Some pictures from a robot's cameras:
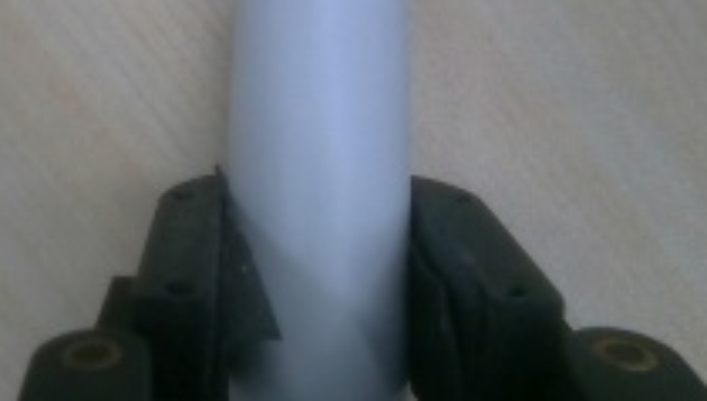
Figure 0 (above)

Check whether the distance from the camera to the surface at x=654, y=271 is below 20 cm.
Yes

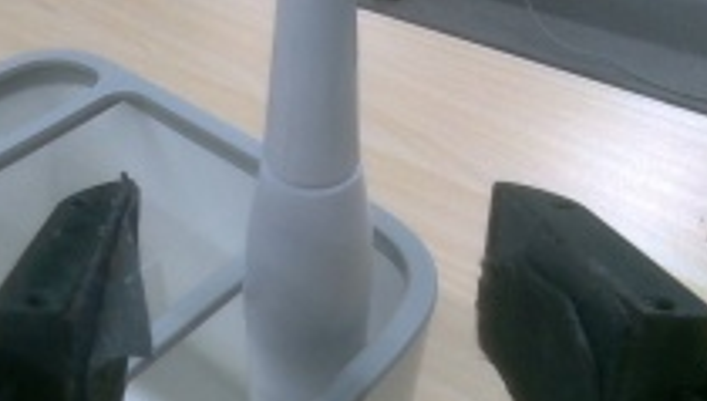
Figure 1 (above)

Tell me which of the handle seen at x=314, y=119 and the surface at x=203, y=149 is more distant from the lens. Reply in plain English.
Of the handle seen at x=314, y=119 and the surface at x=203, y=149, the camera is farther from the surface at x=203, y=149.

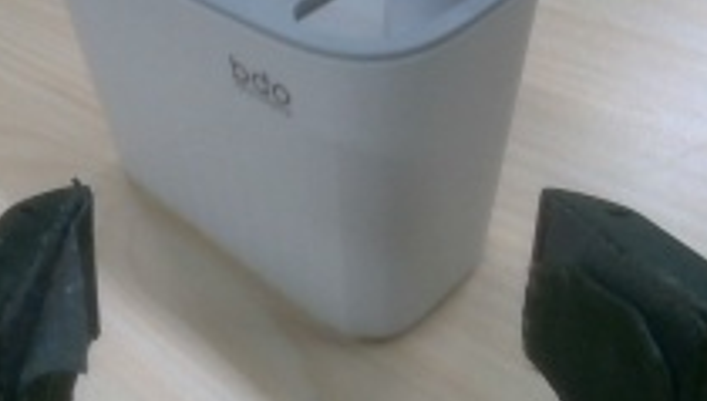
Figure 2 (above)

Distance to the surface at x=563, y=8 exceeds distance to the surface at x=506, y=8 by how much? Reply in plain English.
The range offset of the surface at x=563, y=8 beyond the surface at x=506, y=8 is 20.0 cm.

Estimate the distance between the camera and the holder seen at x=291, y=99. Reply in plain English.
The z-distance from the camera to the holder seen at x=291, y=99 is 16.8 cm.

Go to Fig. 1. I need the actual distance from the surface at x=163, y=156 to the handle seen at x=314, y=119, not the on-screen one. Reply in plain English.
In the real scene, the surface at x=163, y=156 and the handle seen at x=314, y=119 are separated by 11.2 cm, point to point.

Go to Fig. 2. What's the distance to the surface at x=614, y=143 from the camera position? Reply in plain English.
The surface at x=614, y=143 has a depth from the camera of 30.2 cm.

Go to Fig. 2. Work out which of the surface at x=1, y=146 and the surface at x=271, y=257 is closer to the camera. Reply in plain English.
Of the surface at x=1, y=146 and the surface at x=271, y=257, the lower depth value goes to the surface at x=271, y=257.

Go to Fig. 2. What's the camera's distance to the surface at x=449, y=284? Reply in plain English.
Looking through the camera, the surface at x=449, y=284 is about 24.1 cm away.

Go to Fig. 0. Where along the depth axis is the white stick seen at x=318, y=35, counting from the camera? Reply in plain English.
The camera is separated from the white stick seen at x=318, y=35 by 8.5 cm.

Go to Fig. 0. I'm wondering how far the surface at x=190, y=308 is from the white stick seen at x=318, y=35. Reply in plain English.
Going straight from the white stick seen at x=318, y=35 to the surface at x=190, y=308 covers 3.5 cm.

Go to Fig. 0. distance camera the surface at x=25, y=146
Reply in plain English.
Measured from the camera, the surface at x=25, y=146 is 10.7 cm away.

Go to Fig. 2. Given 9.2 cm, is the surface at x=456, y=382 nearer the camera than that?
No

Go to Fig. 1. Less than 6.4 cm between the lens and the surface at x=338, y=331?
No

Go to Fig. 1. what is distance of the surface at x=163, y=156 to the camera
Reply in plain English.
The z-distance from the camera to the surface at x=163, y=156 is 20.9 cm.

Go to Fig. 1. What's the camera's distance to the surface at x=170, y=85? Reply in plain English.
The surface at x=170, y=85 appears at a camera distance of 39.8 cm.

